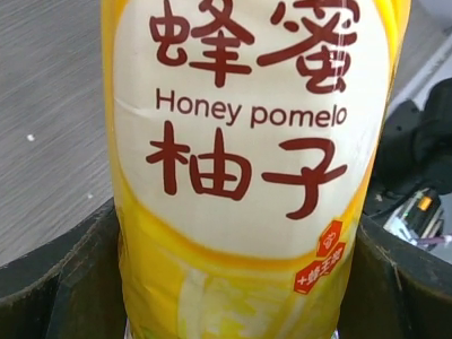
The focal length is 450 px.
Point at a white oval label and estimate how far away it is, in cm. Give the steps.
Location: (252, 95)
Opposite edges: (114, 75), (383, 112)
Span in the image = sqrt((383 - 114)**2 + (112 - 75)**2) = 272 px
Real span ~ 4.7 cm
Distance from the camera = focal length * real span / span in the image = 450 * 4.7 / 272 = 7.8 cm
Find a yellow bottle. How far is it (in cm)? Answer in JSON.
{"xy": [258, 163], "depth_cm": 7.4}
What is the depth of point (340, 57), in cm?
6.8
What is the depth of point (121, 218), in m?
0.091
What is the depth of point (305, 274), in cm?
8.4
